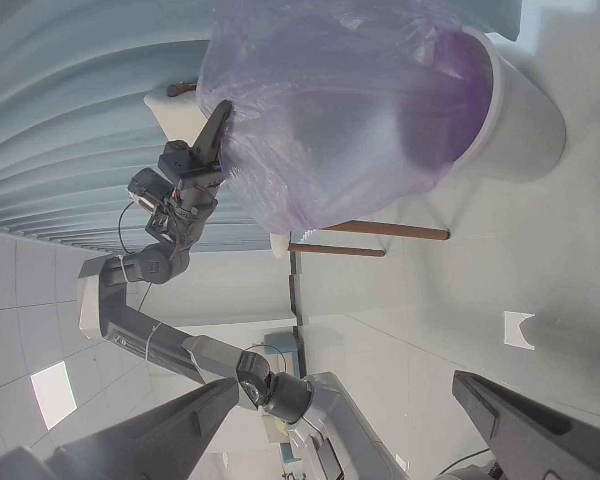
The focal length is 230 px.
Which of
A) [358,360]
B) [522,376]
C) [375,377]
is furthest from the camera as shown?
[358,360]

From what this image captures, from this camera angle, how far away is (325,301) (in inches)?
74.53

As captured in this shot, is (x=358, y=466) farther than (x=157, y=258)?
No

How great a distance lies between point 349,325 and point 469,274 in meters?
0.987

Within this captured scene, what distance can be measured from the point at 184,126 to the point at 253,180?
489mm

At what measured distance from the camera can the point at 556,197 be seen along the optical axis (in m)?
0.248

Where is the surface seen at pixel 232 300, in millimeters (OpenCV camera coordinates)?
(-1064, 912, 3612)

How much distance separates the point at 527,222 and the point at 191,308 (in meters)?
3.989

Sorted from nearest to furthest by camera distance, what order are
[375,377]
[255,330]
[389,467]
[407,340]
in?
[389,467], [407,340], [375,377], [255,330]

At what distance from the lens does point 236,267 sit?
12.029ft

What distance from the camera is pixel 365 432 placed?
25.6 centimetres

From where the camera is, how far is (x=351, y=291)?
130.3 cm

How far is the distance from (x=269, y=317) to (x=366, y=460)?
349.3 centimetres

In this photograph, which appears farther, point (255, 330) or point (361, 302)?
point (255, 330)

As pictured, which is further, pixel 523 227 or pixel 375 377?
pixel 375 377

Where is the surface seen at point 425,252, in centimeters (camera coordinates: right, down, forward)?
(36.8, 3.2, 63.3)

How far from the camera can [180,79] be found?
522 mm

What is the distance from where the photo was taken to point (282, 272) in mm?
3754

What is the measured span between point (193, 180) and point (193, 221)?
0.275 feet

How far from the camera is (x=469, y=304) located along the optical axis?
1.466 ft

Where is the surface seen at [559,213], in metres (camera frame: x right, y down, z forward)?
(0.418, -0.060, 0.243)

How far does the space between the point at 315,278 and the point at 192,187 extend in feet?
6.883

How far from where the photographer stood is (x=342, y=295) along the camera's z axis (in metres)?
1.471
